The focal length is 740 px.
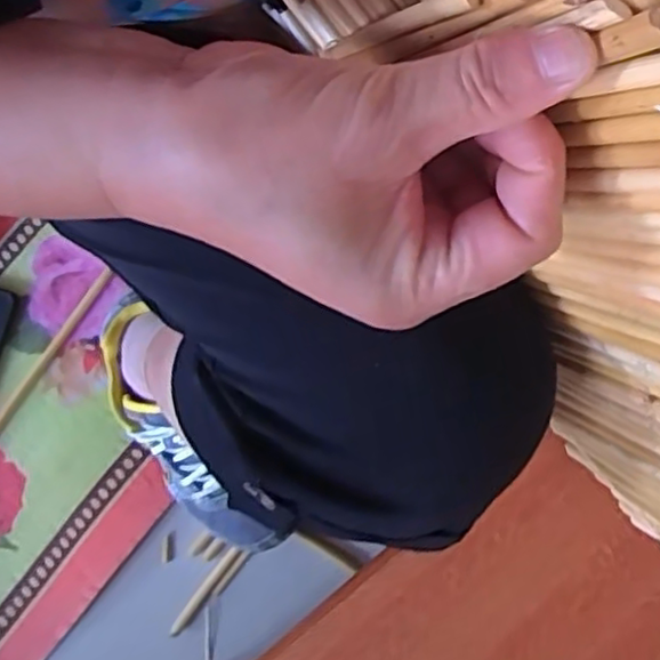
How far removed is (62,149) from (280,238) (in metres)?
0.06

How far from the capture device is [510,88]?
157 mm

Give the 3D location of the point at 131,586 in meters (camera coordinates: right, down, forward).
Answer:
(-0.167, 0.212, 0.720)

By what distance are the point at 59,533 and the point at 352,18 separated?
59.4 centimetres

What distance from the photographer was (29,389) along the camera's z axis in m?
0.73

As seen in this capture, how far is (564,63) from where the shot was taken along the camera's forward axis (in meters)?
0.15

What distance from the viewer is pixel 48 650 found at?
2.383ft

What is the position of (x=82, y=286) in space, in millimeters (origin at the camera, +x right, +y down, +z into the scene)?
(-230, -49, 729)

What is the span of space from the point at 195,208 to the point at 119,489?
0.58m

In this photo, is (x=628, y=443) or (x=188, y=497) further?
(x=188, y=497)

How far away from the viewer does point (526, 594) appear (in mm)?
465

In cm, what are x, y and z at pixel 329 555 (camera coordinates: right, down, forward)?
(0.4, 18.9, 70.0)

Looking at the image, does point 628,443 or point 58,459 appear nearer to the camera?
point 628,443

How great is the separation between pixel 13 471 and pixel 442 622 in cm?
44.1

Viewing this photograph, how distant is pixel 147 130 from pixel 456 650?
15.38 inches

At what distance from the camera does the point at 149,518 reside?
0.72 m

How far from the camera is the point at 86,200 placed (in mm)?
199

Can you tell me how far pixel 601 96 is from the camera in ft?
0.54

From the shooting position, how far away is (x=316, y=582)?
0.70 meters

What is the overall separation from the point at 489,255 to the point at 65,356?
0.62m
